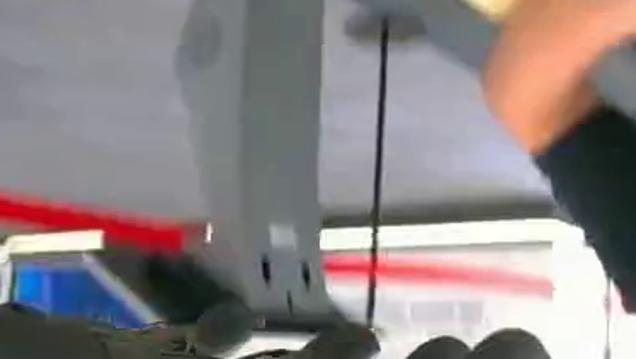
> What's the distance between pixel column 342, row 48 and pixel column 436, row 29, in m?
~0.37 metres
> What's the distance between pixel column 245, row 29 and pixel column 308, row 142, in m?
~0.24 metres
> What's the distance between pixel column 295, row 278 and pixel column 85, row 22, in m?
~1.71 metres
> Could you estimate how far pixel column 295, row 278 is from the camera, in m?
Close to 1.27 metres.
